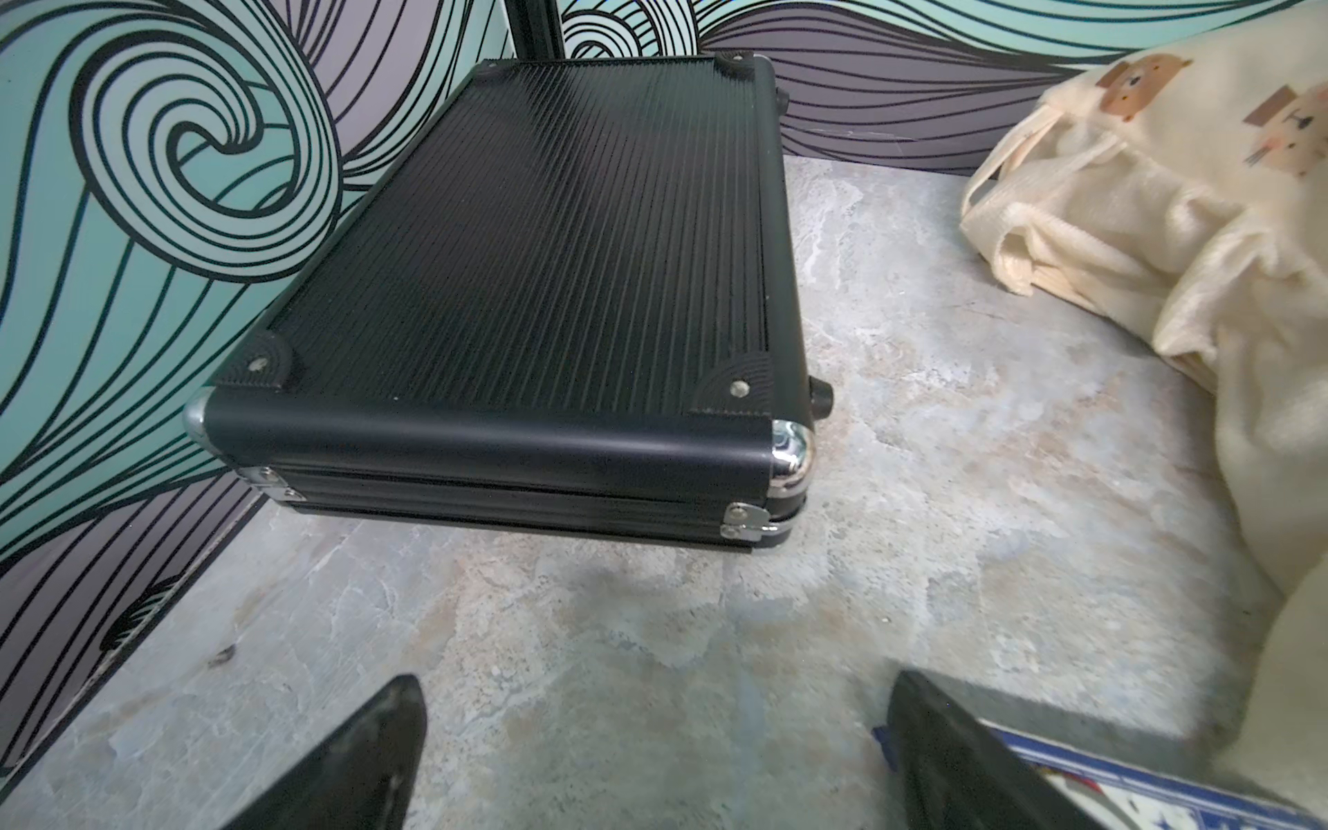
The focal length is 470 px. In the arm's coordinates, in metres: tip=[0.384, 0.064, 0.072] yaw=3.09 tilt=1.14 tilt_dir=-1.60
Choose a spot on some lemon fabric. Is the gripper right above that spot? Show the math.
Lemon fabric: pixel (1155, 209)
Going straight down, the gripper lands at: (669, 728)
Gap right in the picture: about 0.212 m
Gap up in the picture: about 0.168 m
Picture right, in the arm's axes = (cos(yaw), sin(yaw)) = (cos(3.09), sin(3.09)) = (-0.999, 0.052)
Picture up, in the arm's axes = (-sin(yaw), cos(yaw)) = (-0.052, -0.999)
Move = gap right * picture right + gap up * picture up = 0.212 * (-0.999, 0.052) + 0.168 * (-0.052, -0.999) = (-0.221, -0.157) m
Target = tip + move = (0.384, 0.064) + (-0.221, -0.157) = (0.163, -0.093) m
Length of the move = sqrt((-0.221)^2 + (-0.157)^2) = 0.271 m
Lined up (within 0.02 m)? 0.271 >= 0.02, so no
